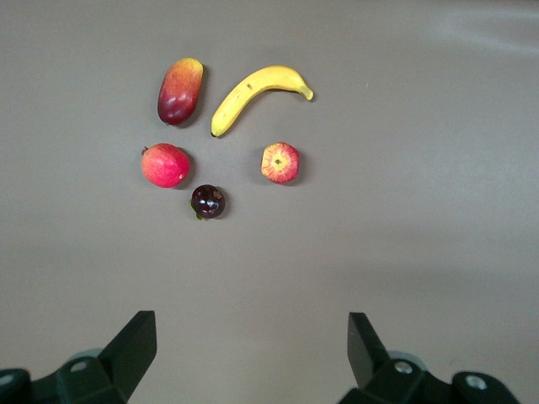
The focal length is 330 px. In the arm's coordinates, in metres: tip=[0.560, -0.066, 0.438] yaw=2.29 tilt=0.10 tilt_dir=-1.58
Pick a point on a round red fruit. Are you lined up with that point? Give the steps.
Round red fruit: pixel (165, 164)
Going straight down, the gripper lands at: (285, 234)
Offset right in the image ≈ -0.200 m
Offset up in the image ≈ 0.127 m
Image right, in the arm's axes = (cos(yaw), sin(yaw)) = (cos(2.29), sin(2.29)) = (-0.659, 0.752)
Image up, in the arm's axes = (-sin(yaw), cos(yaw)) = (-0.752, -0.659)
Move = offset right · image right + offset up · image up = -0.200 · (-0.659, 0.752) + 0.127 · (-0.752, -0.659) = (0.036, -0.234) m
New position = tip + move = (0.560, -0.066) + (0.036, -0.234) = (0.596, -0.300) m
Length of the move = √(0.036² + (-0.234)²) = 0.237 m
Lined up (within 0.02 m)? 0.237 ≥ 0.02, so no
